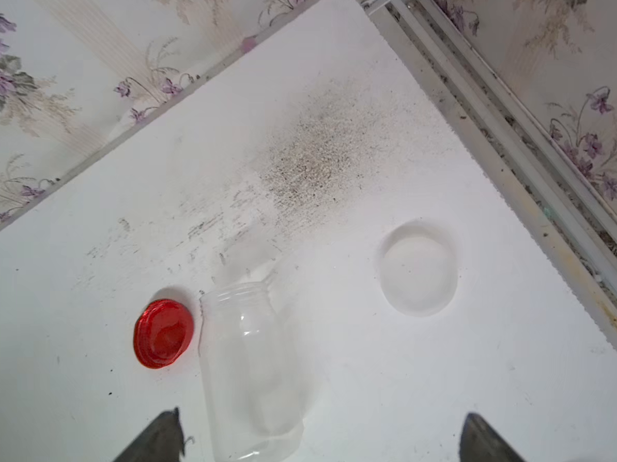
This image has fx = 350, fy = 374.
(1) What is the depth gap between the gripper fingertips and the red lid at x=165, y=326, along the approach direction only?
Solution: 8.8in
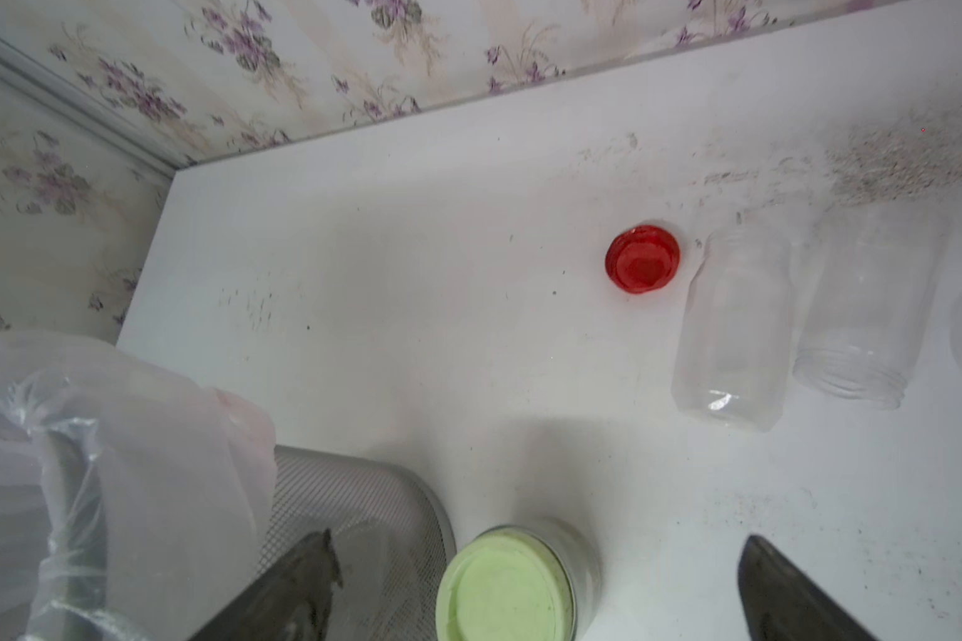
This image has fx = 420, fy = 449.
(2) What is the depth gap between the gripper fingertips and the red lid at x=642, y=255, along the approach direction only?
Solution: 12.2in
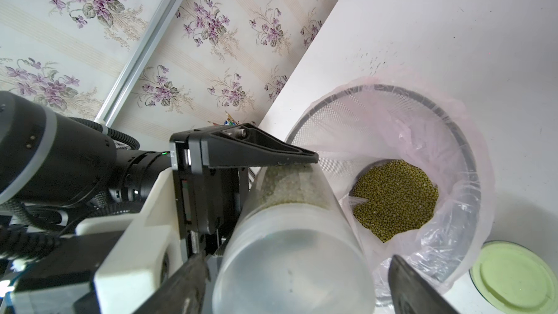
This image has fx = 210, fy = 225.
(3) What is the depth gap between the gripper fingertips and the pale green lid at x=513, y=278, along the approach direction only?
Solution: 4.2in
